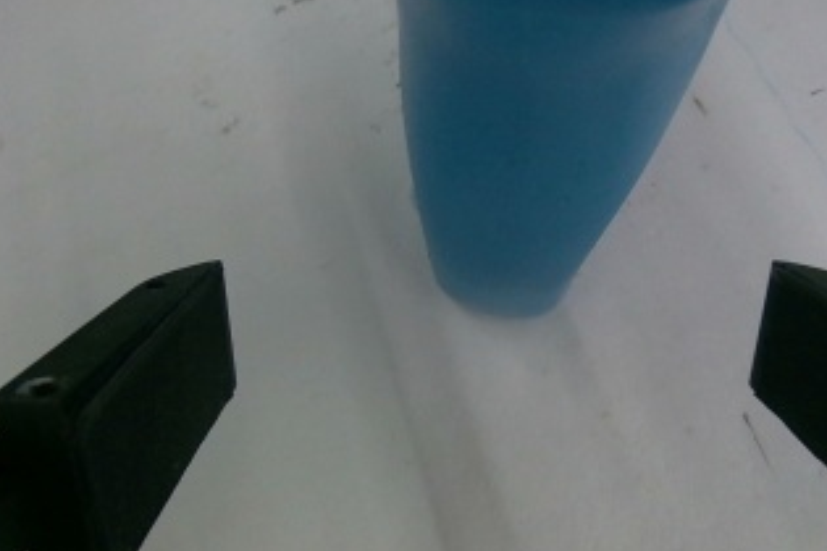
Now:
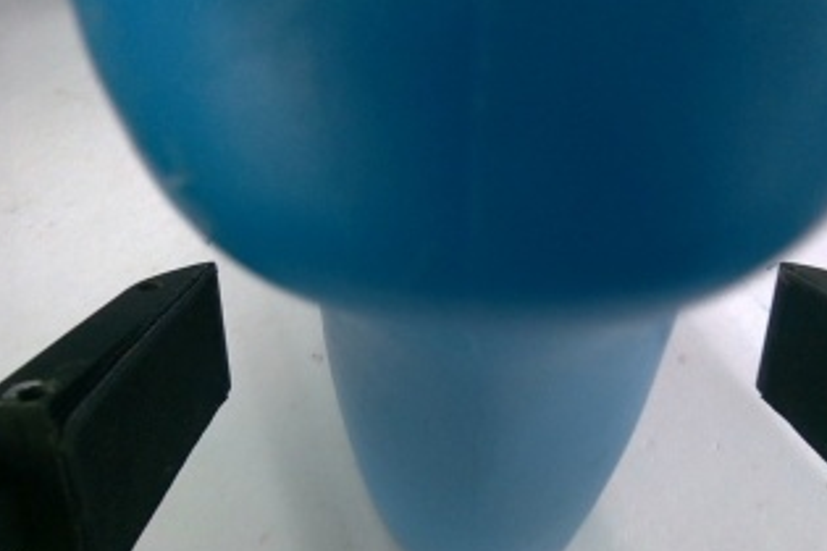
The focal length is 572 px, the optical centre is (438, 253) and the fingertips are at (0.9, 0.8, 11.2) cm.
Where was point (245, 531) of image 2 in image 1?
[311, 259]
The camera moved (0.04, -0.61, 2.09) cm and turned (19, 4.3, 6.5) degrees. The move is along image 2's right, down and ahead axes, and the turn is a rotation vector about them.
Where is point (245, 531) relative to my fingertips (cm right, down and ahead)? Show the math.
Match in image 1: (311, 259)
Lens distortion: small
Corrected for the turn = (311, 259) rotated by (-19, -4.3, -6.5) degrees = (268, 477)
Disparity in y = 477 - 531 = -54 px
Pixels from centre = 477 - 253 = 224 px
Depth = (focal length * move down - pixels from centre * move ahead) / disparity = (572 * (-0.61) - 224 * 2.09) / (-54) = (-348.92 - 468.16) / (-54) = -817.08 / (-54) = 15.1 cm
Right of the camera = (x - centre x) * depth / focal length = (245 - 438) * 15.1 / 572 = -5.1 cm
Down from the camera = (y - centre y) * depth / focal length = (531 - 253) * 15.1 / 572 = 7.3 cm
From the fingertips = (right, down, depth) - fingertips = (-5.1, 7.3, 15.1) - (0.9, 0.8, 11.2) = (-6.0, 6.5, 3.9) cm
Would the fingertips close on that exact spot? no
